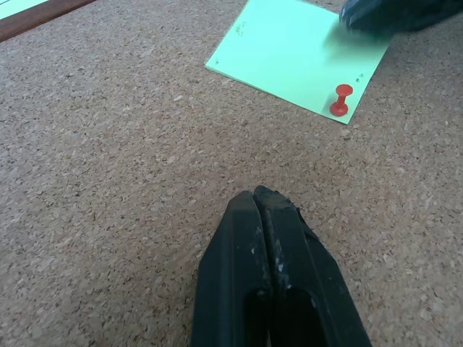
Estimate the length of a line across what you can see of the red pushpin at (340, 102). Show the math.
True size ~ 1.4 cm
Opposite edges: (336, 115), (347, 84)
Size in the image = sqrt((347 - 336)**2 + (115 - 84)**2) = 33 px
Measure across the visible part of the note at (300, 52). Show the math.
True size ~ 8.4 cm
Opposite edges: (232, 24), (368, 80)
Size in the image = sqrt((368 - 232)**2 + (80 - 24)**2) = 147 px
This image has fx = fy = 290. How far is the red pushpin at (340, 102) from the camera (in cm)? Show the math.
Depth = focal length * true size / size in the image = 290 * 1.4 / 33 = 12.3 cm
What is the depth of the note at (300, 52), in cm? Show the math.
Depth = focal length * true size / size in the image = 290 * 8.4 / 147 = 16.6 cm
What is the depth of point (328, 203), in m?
0.11
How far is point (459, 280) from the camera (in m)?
0.09
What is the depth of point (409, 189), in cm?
10.9
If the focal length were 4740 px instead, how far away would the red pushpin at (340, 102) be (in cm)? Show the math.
Depth = focal length * true size / size in the image = 4740 * 1.4 / 33 = 201.1 cm
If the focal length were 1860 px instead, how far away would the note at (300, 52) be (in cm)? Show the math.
Depth = focal length * true size / size in the image = 1860 * 8.4 / 147 = 106.3 cm
